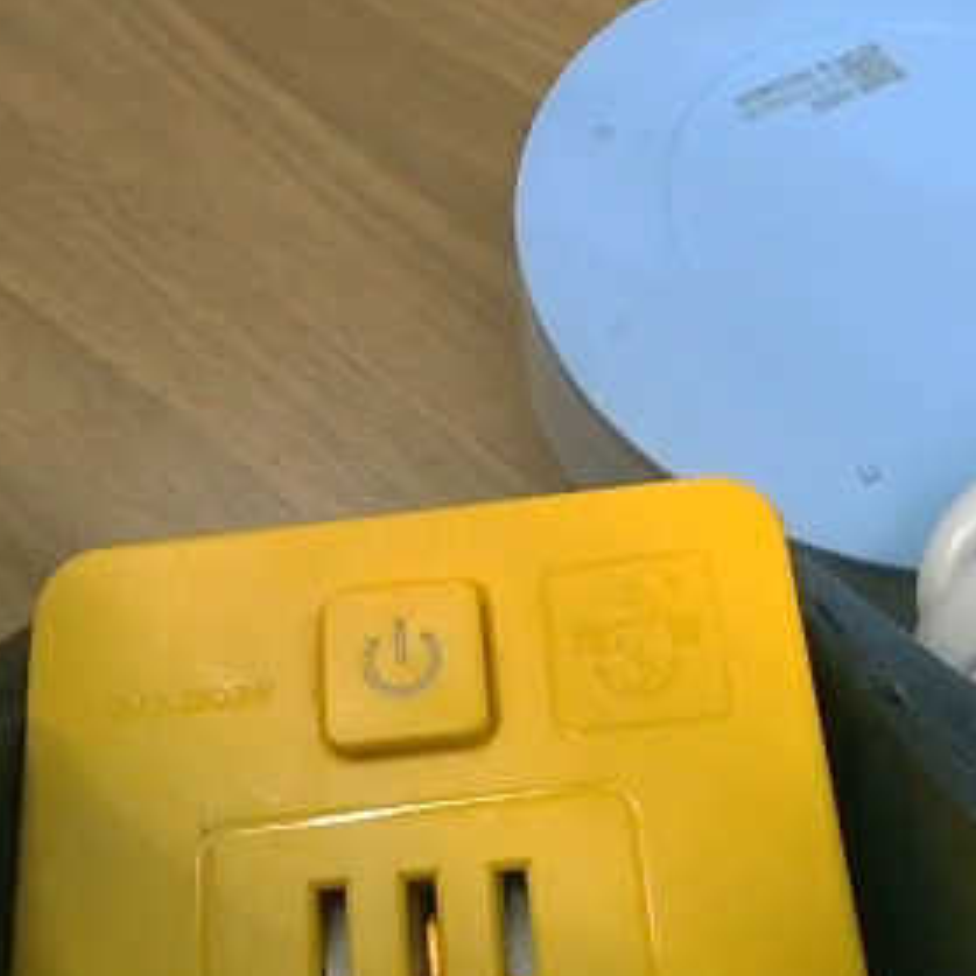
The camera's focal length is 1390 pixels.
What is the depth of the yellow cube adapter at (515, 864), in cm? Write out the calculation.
True span ~ 5.7 cm
Opposite edges: (22, 864), (841, 864)
Apparent span = 841 - 22 = 819 px
Distance from the camera = focal length * true span / apparent span = 1390 * 5.7 / 819 = 9.7 cm
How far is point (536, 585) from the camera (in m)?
0.103
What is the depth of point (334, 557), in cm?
10.5
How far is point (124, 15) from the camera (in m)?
0.225
